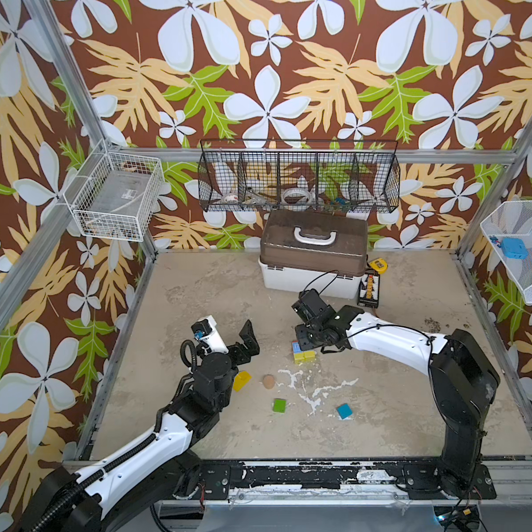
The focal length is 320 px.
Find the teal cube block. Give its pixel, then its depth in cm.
(345, 411), 85.9 cm
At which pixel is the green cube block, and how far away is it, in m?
(279, 404), 0.868 m
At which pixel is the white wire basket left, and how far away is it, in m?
(118, 196), 0.873 m
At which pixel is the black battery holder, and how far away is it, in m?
(369, 287), 1.103 m
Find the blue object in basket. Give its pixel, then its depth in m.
(514, 248), 0.870 m
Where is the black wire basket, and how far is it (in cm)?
(279, 176), 98.5 cm
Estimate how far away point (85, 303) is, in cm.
87.2
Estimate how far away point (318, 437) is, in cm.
82.4
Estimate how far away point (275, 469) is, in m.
0.78
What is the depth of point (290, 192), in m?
1.00
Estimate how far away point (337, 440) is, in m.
0.82
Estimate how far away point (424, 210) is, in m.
1.13
